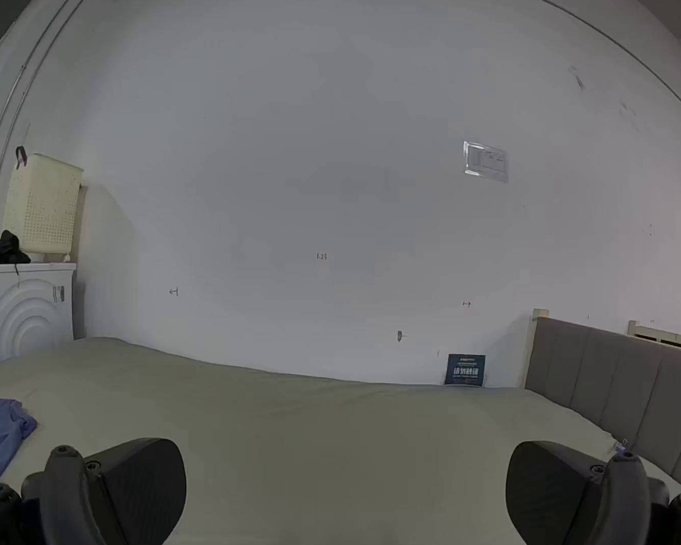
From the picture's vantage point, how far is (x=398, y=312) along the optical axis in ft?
3.68

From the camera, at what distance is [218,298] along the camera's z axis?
112.7 centimetres

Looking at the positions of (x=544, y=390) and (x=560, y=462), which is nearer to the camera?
(x=560, y=462)

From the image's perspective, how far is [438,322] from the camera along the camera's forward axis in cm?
111.7

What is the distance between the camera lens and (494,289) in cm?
111.7

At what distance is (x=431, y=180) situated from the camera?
113.2 cm

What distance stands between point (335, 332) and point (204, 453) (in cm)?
71.4

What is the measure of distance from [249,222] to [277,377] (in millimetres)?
622

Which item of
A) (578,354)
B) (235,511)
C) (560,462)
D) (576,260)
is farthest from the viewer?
(576,260)

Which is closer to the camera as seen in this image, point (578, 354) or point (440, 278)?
point (578, 354)

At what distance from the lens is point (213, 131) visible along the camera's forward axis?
3.743ft

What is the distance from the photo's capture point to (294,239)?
1130 mm

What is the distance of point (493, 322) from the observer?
1112 millimetres

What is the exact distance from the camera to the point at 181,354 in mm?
1121

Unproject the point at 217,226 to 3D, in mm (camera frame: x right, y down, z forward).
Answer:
(-512, -200, 1135)

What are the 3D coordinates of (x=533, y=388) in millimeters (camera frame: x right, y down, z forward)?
(777, 449, 922)

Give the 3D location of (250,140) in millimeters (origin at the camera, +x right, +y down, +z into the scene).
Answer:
(-390, -574, 1139)

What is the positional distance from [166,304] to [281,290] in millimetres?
541

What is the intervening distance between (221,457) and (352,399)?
0.49 metres

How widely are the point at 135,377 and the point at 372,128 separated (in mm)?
1309

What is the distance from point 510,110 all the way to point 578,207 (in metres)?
0.60

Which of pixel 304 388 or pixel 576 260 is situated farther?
pixel 576 260

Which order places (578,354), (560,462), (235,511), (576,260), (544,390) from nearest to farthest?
(560,462) → (235,511) → (578,354) → (544,390) → (576,260)
